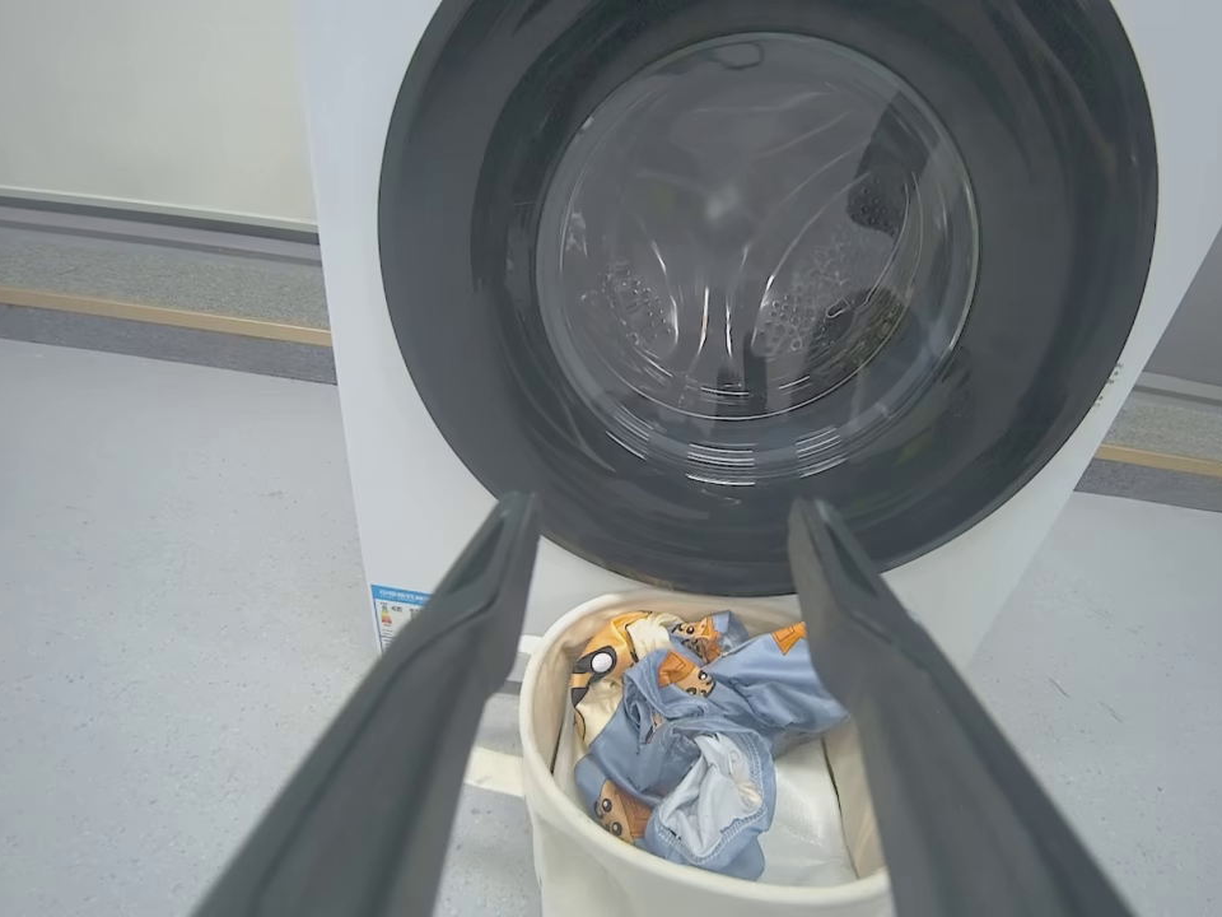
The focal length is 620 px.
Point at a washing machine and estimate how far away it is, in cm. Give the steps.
Pixel: (764, 250)
Endpoints: (331, 332), (1162, 332)
Size in the image = 1162 - 331 = 831 px
True size: about 61.0 cm
Depth = focal length * true size / size in the image = 620 * 61.0 / 831 = 45.5 cm
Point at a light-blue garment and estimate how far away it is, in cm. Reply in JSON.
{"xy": [695, 730], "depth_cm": 44.8}
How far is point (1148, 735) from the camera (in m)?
0.76
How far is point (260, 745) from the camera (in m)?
0.60
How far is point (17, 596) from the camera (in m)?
0.70
